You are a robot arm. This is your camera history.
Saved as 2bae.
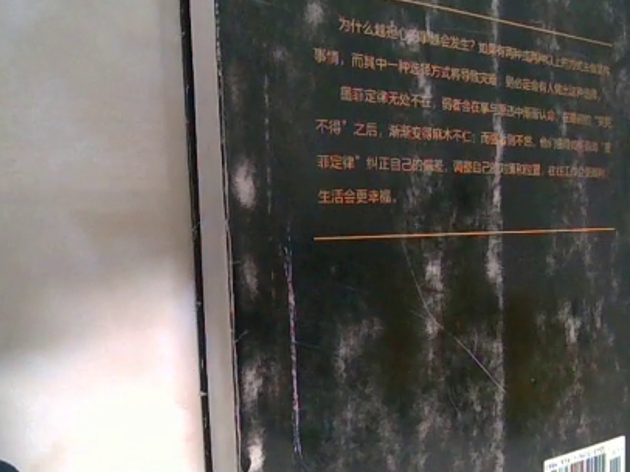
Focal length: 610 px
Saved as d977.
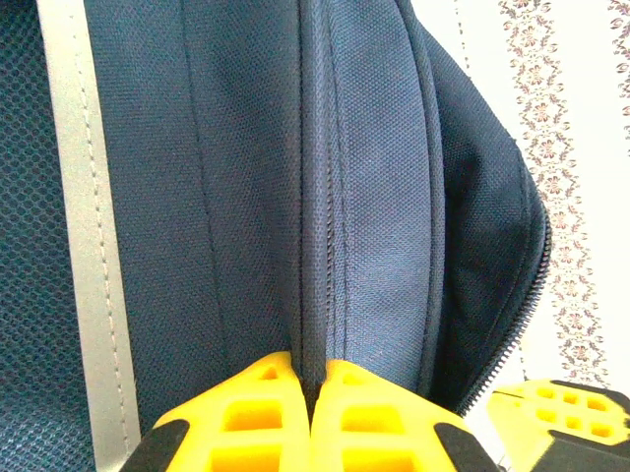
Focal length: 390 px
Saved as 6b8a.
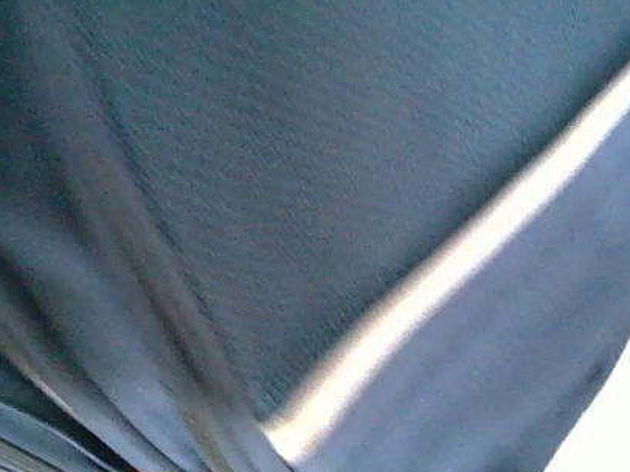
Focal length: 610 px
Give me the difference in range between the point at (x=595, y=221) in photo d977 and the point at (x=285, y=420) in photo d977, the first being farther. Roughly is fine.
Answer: Around 21 inches, I think.
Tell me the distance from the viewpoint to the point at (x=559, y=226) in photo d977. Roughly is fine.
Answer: Depth: 25 inches.
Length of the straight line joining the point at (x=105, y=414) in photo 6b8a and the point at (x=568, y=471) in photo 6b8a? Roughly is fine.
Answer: Roughly 20 inches.
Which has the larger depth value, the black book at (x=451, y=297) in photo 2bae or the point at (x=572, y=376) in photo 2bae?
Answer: I think the point at (x=572, y=376) in photo 2bae.
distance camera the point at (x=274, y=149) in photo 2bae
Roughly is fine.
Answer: It's 5 inches away.
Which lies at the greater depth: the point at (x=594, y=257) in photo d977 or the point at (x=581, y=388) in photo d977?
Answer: The point at (x=594, y=257) in photo d977 is farther.
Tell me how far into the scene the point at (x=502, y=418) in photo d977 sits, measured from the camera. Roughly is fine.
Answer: 9 inches, roughly.
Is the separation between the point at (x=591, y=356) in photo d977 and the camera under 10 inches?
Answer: no
